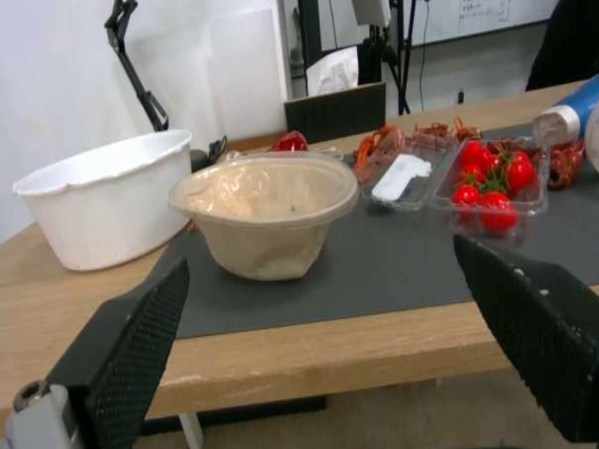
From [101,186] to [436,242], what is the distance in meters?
0.365

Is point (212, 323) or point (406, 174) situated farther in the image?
point (406, 174)

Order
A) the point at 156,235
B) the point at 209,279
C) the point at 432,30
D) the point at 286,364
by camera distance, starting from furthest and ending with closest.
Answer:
the point at 432,30
the point at 156,235
the point at 209,279
the point at 286,364

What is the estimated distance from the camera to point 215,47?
0.751 metres

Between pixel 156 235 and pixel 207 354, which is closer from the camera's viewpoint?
pixel 207 354

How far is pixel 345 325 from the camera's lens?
256 mm

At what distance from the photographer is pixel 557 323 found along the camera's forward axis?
74mm

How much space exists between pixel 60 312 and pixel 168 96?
565mm

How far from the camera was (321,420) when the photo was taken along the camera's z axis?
1106 mm

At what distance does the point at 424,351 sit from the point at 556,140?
0.366 metres

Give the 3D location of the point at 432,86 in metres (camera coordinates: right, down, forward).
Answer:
(1.077, -0.840, 2.636)

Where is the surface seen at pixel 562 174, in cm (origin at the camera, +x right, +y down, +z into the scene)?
(30.0, -4.3, 37.0)

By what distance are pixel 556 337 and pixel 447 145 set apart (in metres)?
0.441

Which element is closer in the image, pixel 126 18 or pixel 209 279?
pixel 209 279

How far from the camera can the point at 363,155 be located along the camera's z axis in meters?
0.505

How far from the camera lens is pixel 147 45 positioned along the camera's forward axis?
76.9cm

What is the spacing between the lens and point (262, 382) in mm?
231

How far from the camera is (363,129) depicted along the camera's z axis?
743 mm

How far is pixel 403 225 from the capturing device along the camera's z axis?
367 millimetres

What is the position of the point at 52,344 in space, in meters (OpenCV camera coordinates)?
(-0.235, 0.085, 0.296)

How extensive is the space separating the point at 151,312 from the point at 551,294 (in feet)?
0.341

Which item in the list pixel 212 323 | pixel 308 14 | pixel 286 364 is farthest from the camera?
pixel 308 14

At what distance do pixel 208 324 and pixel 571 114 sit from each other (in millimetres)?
483
